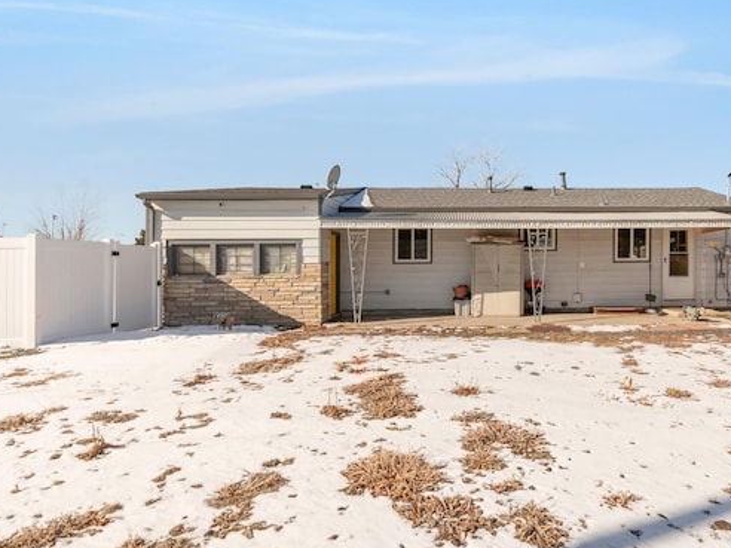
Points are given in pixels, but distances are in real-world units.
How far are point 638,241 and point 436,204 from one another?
6.50 m

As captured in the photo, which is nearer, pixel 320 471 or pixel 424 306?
pixel 320 471

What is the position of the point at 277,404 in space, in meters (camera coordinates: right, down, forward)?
(-0.98, 1.48, 5.24)

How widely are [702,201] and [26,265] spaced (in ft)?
60.2

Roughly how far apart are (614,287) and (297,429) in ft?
41.1

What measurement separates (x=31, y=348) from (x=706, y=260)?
17606 mm

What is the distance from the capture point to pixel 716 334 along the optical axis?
29.5 ft

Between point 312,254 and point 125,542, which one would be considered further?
point 312,254

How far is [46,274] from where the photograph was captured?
9.15 m

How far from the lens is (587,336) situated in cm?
933

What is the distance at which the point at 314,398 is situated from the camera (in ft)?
17.9

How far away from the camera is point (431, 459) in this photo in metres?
3.68

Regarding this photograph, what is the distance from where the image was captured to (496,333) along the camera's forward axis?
984cm

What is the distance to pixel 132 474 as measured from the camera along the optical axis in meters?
3.65

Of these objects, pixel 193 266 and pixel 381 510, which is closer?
pixel 381 510

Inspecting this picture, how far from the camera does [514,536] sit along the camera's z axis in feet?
8.54

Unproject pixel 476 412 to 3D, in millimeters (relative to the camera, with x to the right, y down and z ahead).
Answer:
(1200, 1487, 4779)

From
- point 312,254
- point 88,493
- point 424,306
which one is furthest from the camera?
point 424,306

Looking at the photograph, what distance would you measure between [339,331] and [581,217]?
24.0 ft

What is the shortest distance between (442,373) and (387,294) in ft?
25.4

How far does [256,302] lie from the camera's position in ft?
38.4

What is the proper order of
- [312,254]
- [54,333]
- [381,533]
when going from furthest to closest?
[312,254]
[54,333]
[381,533]

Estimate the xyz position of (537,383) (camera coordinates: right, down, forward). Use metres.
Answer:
(2.27, 1.45, 5.78)
